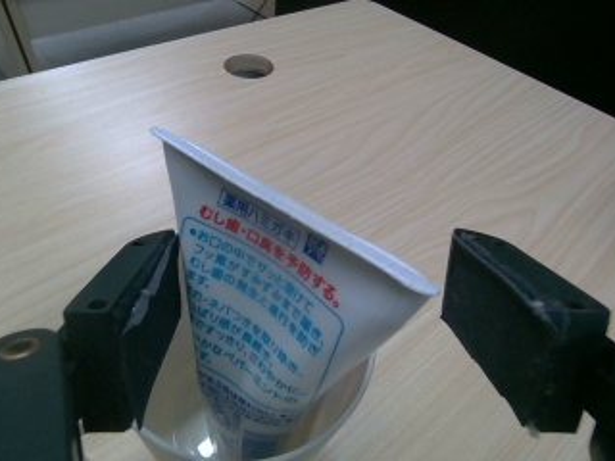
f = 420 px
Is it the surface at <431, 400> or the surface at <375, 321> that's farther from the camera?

surface at <431, 400>

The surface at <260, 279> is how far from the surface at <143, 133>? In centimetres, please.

27.6

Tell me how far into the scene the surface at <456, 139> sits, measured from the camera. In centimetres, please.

36.1

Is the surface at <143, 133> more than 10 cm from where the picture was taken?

Yes.

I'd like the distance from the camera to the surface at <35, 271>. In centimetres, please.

22.2

